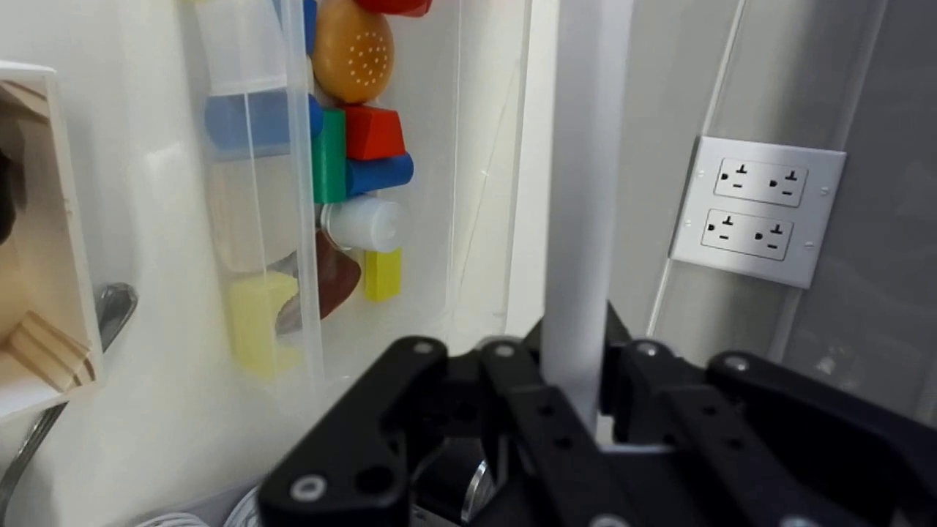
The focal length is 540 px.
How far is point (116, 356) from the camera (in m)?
0.300
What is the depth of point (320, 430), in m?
0.098
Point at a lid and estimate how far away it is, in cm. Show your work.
Pixel: (585, 184)
Edge pixels: (549, 211), (615, 216)
Size in pixels = √((615 - 549)² + (216 - 211)²) = 66 px
Actual size ≈ 1.4 cm
Distance = focal length × actual size / size in pixels = 540 × 1.4 / 66 = 11.5 cm
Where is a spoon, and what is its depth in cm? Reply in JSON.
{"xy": [116, 307], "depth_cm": 29.0}
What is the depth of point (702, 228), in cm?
49.3
